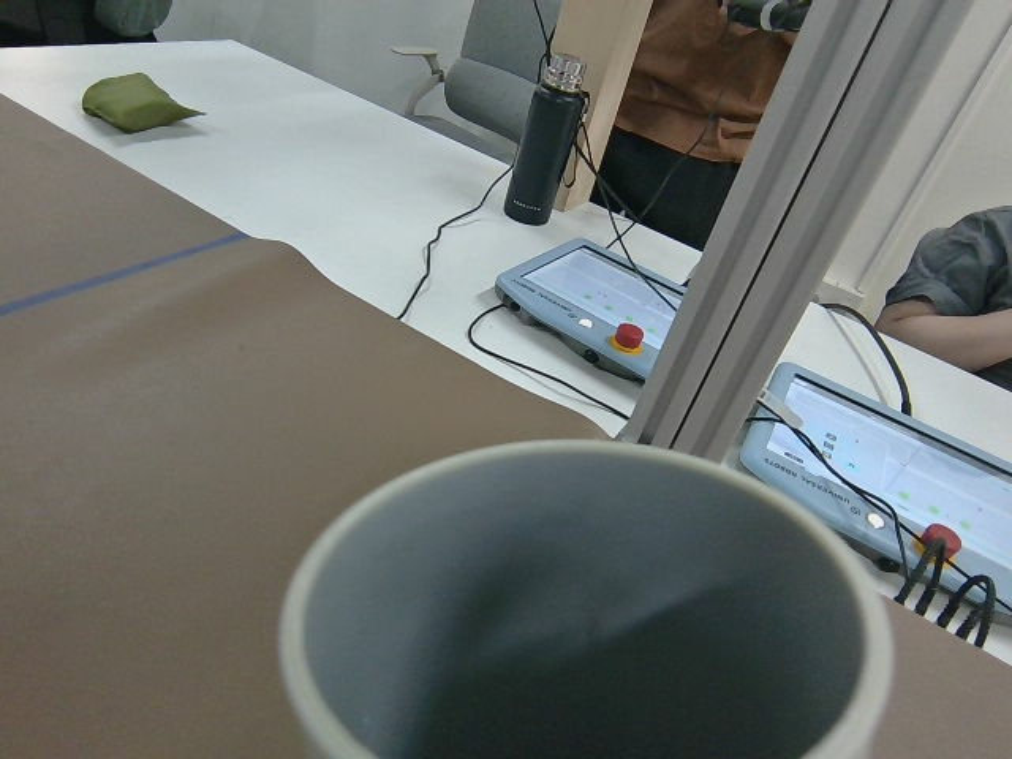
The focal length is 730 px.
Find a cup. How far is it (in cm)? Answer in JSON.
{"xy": [554, 600], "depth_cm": 15.2}
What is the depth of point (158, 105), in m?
0.998
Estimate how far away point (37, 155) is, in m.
0.649
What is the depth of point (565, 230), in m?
1.082
